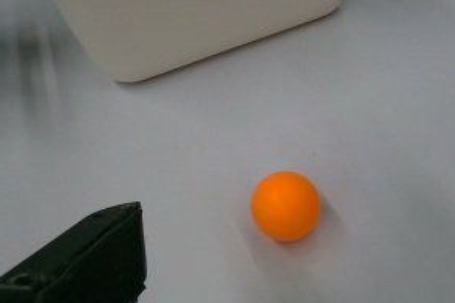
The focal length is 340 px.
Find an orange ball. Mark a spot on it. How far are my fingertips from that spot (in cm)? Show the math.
Where the fingertips would meet: at (303, 207), depth ≈ 11.2 cm
Orange ball: at (285, 199), depth ≈ 18.1 cm
Ahead = object depth - fingertip depth = 18.1 - 11.2 = 6.9 cm
Right of the fingertips ≈ -0.4 cm
Down from the fingertips ≈ 0.0 cm
Straight-line distance = √(ahead² + right² + down²) = √(6.9² + (-0.4)² + 0.0²) = 6.9 cm
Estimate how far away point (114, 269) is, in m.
0.066
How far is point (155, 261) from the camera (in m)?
0.209
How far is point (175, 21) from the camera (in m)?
0.264
